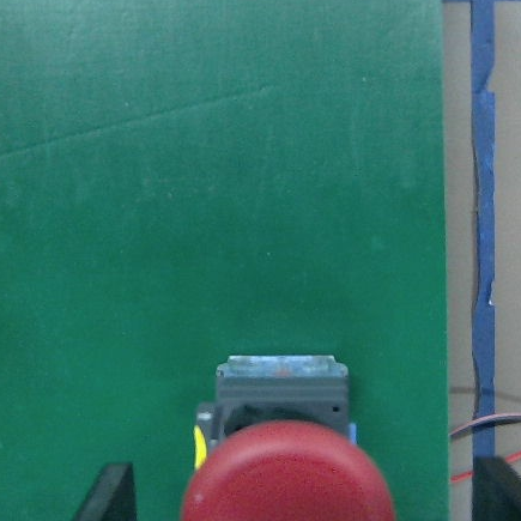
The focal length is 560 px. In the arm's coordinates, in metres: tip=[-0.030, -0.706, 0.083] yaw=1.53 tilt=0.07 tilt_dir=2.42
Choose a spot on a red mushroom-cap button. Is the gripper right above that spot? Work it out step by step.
Red mushroom-cap button: pixel (286, 494)
Spot straight below the gripper: (300, 473)
Offset right in the picture ≈ -0.006 m
Offset up in the picture ≈ 0.007 m (measured in the arm's xy plane; from this camera angle, the point appears below the landing spot)
Picture right, in the arm's axes = (cos(yaw), sin(yaw)) = (cos(1.53), sin(1.53)) = (0.041, 0.999)
Picture up, in the arm's axes = (-sin(yaw), cos(yaw)) = (-0.999, 0.041)
Move = offset right × picture right + offset up × picture up = -0.006 × (0.041, 0.999) + 0.007 × (-0.999, 0.041) = (-0.007, -0.006) m
New position = tip + move = (-0.030, -0.706) + (-0.007, -0.006) = (-0.037, -0.712) m
Distance to move = √((-0.007)² + (-0.006)²) = 0.009 m
Lined up (within 0.02 m)? 0.009 < 0.02, so yes
